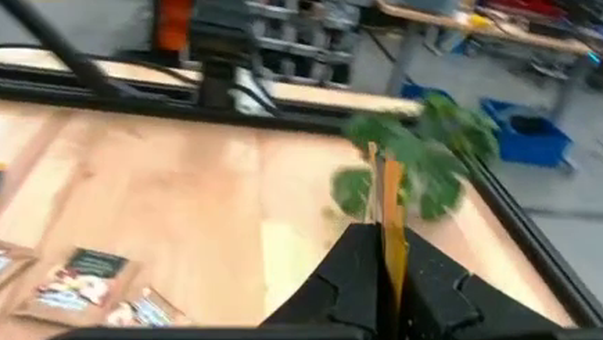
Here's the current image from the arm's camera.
### distance camera the surface at 478,56
Give it in inches. Roughly is fine.
Roughly 169 in.

### how far away is the surface at 57,3 from the camera in this shot
Give it in inches. Roughly is fine.
Roughly 123 in.

### What is the Euclidean distance between the surface at 589,247 and the surface at 57,3 (inches)? Roughly is fine.
Roughly 140 in.

### What's the distance from my viewpoint to the surface at 284,157 (inches)? Roughly is fine.
Roughly 24 in.

### The surface at 351,93 or the surface at 255,265, farther from camera?
The surface at 351,93.

### how far away is the surface at 430,168 from the surface at 255,265
Give it in inches. Roughly is fine.
Roughly 8 in.

### Quick one: depth of the surface at 589,247 (inches)? Roughly is fine.
Roughly 81 in.

